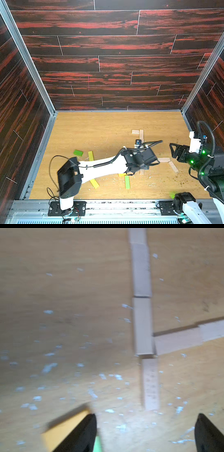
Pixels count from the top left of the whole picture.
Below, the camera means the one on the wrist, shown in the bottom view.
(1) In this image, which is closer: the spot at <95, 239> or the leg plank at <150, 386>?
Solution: the leg plank at <150, 386>
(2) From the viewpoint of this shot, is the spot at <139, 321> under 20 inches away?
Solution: yes
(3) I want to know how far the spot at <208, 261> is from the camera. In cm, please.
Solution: approx. 24.4 centimetres
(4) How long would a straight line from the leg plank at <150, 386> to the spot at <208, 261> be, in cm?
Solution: approx. 25.7 centimetres
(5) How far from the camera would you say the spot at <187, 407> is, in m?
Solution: approx. 0.214 metres
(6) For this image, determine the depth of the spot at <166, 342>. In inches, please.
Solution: approx. 8.5 inches
